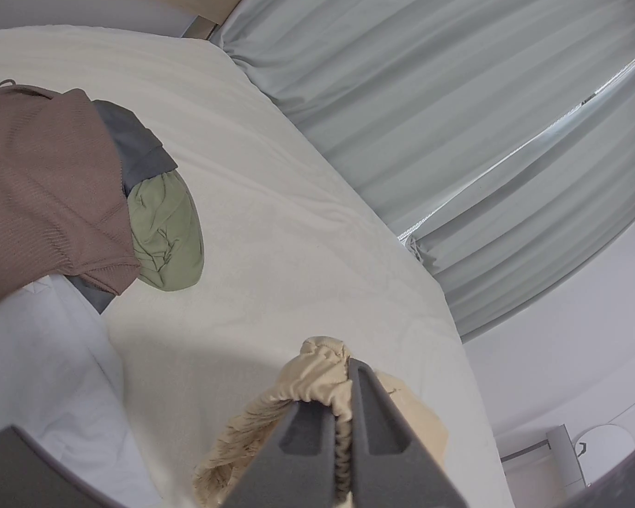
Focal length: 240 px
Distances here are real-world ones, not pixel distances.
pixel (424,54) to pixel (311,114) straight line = 58.9 centimetres
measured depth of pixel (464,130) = 95.0 centimetres
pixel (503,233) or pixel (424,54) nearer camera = pixel (424,54)
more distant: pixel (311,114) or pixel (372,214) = pixel (372,214)
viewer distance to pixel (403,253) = 122.1 centimetres
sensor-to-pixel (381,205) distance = 127.8 centimetres
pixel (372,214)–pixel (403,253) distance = 27.1 centimetres
